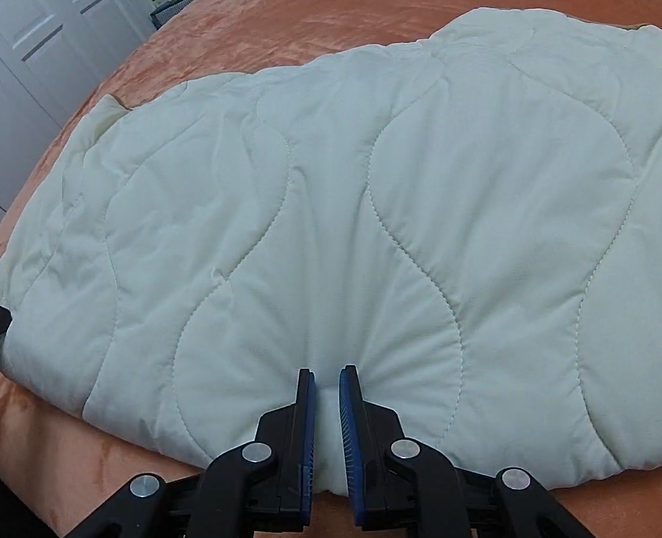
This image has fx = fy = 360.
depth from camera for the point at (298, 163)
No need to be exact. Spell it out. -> fourteen centimetres
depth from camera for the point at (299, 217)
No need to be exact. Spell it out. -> thirteen centimetres
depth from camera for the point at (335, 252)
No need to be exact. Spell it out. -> thirteen centimetres
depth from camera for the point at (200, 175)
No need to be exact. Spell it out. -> sixteen centimetres
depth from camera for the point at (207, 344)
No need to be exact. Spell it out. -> thirteen centimetres
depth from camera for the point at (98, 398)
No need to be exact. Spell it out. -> thirteen centimetres
